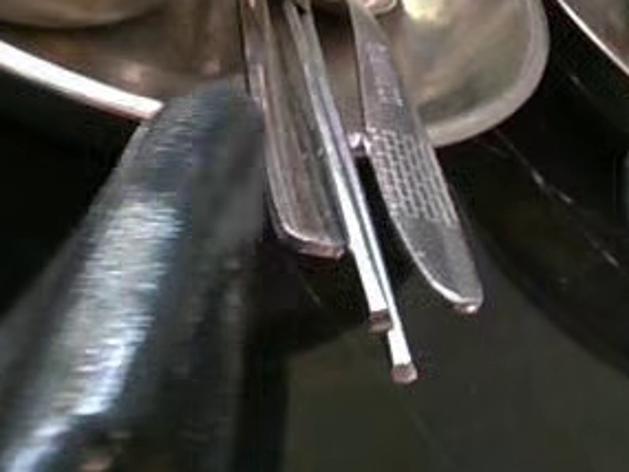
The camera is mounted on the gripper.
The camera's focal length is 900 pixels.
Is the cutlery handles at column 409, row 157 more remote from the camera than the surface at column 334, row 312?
No.
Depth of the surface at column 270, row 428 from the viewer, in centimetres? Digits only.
15.2
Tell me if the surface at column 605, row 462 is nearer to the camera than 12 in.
Yes.
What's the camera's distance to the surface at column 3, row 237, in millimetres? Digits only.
153
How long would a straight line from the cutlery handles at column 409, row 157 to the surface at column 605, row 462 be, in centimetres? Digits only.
7.9
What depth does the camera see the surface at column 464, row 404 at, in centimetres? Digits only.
17.6
